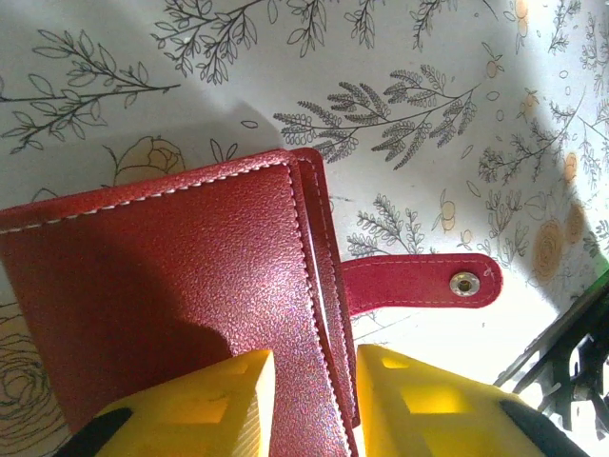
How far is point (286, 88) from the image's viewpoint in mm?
115

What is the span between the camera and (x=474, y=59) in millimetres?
168

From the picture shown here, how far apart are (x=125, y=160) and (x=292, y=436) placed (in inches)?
3.43

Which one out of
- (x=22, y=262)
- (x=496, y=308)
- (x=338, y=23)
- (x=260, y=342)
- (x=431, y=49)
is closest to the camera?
(x=22, y=262)

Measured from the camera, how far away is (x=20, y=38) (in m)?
0.08

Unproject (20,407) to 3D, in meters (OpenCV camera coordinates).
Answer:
(-0.066, 0.041, 0.084)

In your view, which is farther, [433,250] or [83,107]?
[433,250]

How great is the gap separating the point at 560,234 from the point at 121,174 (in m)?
0.26

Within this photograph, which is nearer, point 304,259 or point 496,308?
point 304,259

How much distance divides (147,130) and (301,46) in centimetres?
5.6

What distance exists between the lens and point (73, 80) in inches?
3.31

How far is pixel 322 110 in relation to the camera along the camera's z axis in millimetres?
123

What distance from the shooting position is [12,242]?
0.07 metres

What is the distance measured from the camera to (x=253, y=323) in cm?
9.4

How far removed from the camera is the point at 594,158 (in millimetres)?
256

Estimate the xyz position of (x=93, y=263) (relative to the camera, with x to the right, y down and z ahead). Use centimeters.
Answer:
(-4.3, 0.7, 7.4)

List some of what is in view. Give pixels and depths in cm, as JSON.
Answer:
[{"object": "card holder", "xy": [172, 287], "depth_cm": 8.2}]

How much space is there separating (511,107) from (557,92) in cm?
5.3
